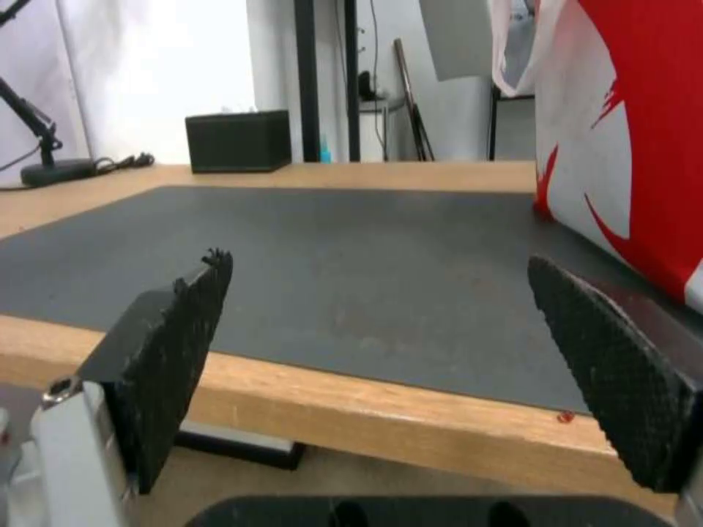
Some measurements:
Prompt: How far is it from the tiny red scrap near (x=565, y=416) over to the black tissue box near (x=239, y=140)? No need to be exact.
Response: 733 mm

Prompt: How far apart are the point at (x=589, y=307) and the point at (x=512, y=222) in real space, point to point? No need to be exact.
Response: 369 mm

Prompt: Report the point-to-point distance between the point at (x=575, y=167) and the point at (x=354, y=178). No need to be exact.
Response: 435 mm

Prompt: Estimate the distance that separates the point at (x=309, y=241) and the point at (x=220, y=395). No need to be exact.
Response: 210 mm

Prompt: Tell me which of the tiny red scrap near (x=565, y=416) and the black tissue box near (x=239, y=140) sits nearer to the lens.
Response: the tiny red scrap

